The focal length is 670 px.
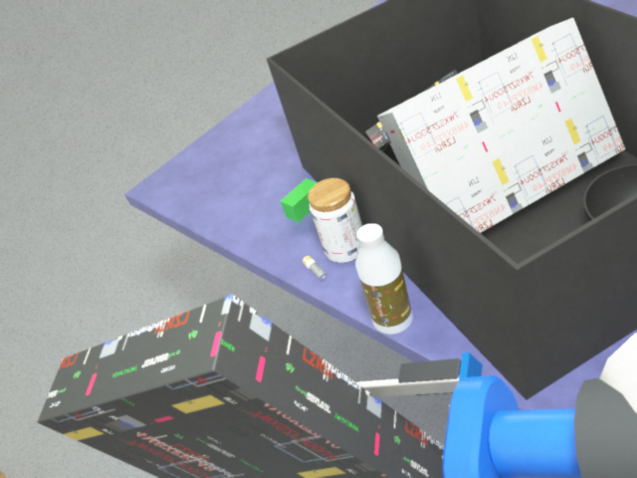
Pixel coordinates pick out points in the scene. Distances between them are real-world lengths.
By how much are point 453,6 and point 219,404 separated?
3.047 ft

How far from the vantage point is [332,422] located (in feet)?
1.572

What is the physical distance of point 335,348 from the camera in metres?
1.682

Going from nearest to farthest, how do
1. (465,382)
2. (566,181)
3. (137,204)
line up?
(465,382) < (566,181) < (137,204)

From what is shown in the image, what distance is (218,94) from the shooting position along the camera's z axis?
2804 mm

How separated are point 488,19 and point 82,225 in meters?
1.672

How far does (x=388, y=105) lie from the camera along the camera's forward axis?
1208mm

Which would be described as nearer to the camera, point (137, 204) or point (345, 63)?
point (345, 63)

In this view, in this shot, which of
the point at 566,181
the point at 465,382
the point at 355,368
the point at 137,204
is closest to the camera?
the point at 465,382

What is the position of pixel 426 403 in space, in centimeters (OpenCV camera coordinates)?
(24.3, 37.1, 150.4)

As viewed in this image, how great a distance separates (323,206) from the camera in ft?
3.025

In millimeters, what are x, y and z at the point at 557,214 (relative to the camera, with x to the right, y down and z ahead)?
(343, -35, 957)

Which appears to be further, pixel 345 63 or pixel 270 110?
pixel 270 110

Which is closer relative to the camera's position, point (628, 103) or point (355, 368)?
point (628, 103)

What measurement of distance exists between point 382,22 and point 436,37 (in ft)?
0.395

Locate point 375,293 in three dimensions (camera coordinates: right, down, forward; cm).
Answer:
(7.1, 6.7, 82.9)

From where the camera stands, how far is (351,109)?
1176 mm

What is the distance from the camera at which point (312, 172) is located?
115.6 centimetres

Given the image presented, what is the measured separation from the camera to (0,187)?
2692 millimetres

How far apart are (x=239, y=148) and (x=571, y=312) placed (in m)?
0.769

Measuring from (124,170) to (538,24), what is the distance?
1.850 metres

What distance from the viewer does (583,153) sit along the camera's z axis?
95.7 cm

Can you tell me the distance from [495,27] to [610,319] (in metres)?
0.615
